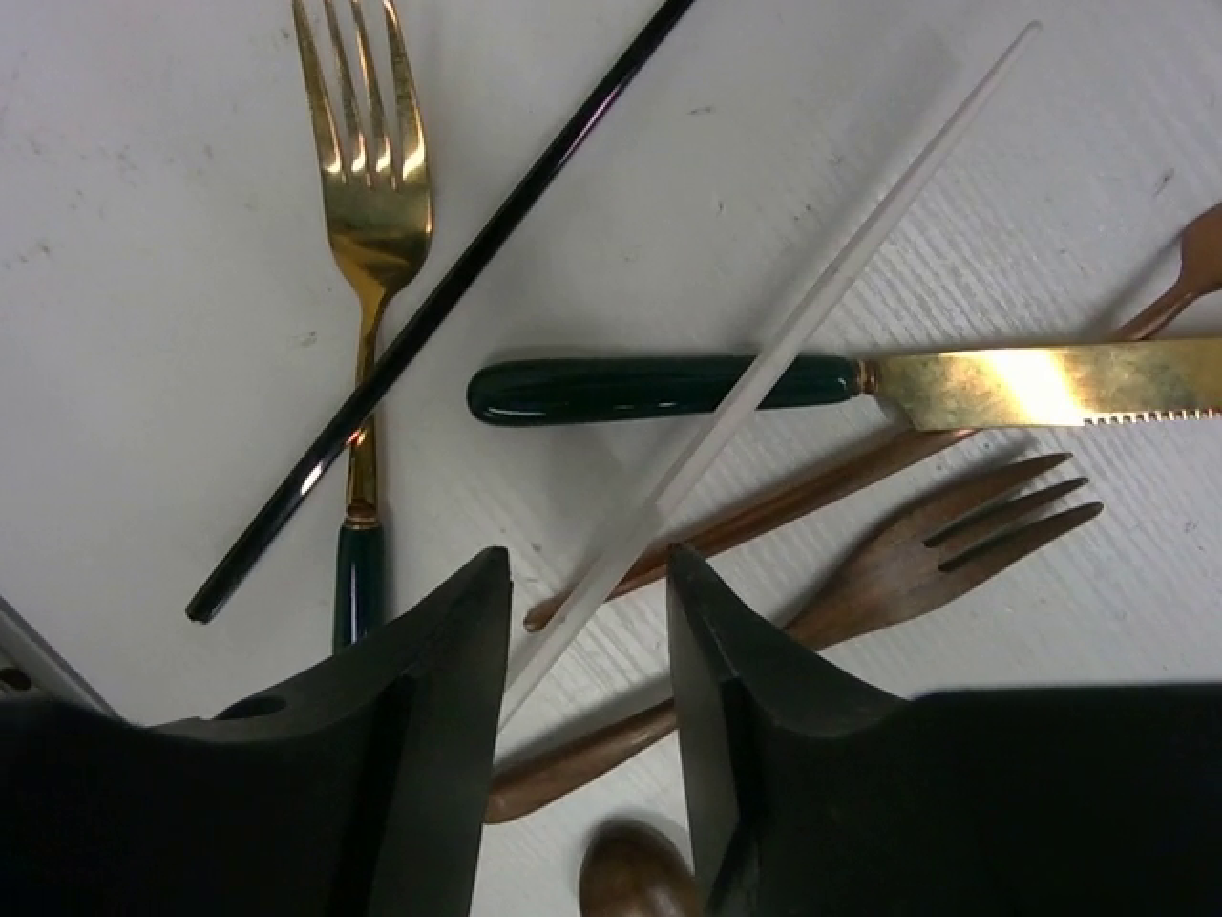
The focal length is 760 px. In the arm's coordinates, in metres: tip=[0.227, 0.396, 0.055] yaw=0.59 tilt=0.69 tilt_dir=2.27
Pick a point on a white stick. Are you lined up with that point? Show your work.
White stick: at (638, 526)
Where the gripper would land if lowered straight down: (603, 523)
Gap right in the image ≈ 0.008 m
Gap up in the image ≈ -0.001 m
Image right, in the arm's axes = (cos(yaw), sin(yaw)) = (cos(0.59), sin(0.59)) = (0.831, 0.556)
Image up, in the arm's axes = (-sin(yaw), cos(yaw)) = (-0.556, 0.831)
Move = gap right × image right + gap up × image up = 0.008 × (0.831, 0.556) + (-0.001) × (-0.556, 0.831) = (0.007, 0.004) m
Target = tip + move = (0.227, 0.396) + (0.007, 0.004) = (0.234, 0.400) m
Distance to move = √(0.007² + 0.004²) = 0.008 m
Lined up (within 0.02 m)? 0.008 < 0.02, so yes
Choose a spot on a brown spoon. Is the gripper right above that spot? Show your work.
Brown spoon: at (634, 877)
Where the gripper would land if lowered straight down: (603, 523)
Gap right in the image ≈ 0.007 m
Gap up in the image ≈ -0.095 m
Image right, in the arm's axes = (cos(yaw), sin(yaw)) = (cos(0.59), sin(0.59)) = (0.831, 0.556)
Image up, in the arm's axes = (-sin(yaw), cos(yaw)) = (-0.556, 0.831)
Move = gap right × image right + gap up × image up = 0.007 × (0.831, 0.556) + (-0.095) × (-0.556, 0.831) = (0.059, -0.075) m
Target = tip + move = (0.227, 0.396) + (0.059, -0.075) = (0.286, 0.321) m
Distance to move = √(0.059² + (-0.075)²) = 0.095 m
Lined up (within 0.02 m)? 0.095 ≥ 0.02, so no
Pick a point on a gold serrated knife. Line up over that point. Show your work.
Gold serrated knife: at (1142, 381)
Where the gripper would land if lowered straight down: (603, 523)
Gap right in the image ≈ 0.109 m
Gap up in the image ≈ 0.034 m
Image right, in the arm's axes = (cos(yaw), sin(yaw)) = (cos(0.59), sin(0.59)) = (0.831, 0.556)
Image up, in the arm's axes = (-sin(yaw), cos(yaw)) = (-0.556, 0.831)
Move = gap right × image right + gap up × image up = 0.109 × (0.831, 0.556) + 0.034 × (-0.556, 0.831) = (0.072, 0.089) m
Target = tip + move = (0.227, 0.396) + (0.072, 0.089) = (0.299, 0.485) m
Distance to move = √(0.072² + 0.089²) = 0.114 m
Lined up before the move (within 0.02 m)? 0.114 ≥ 0.02, so no
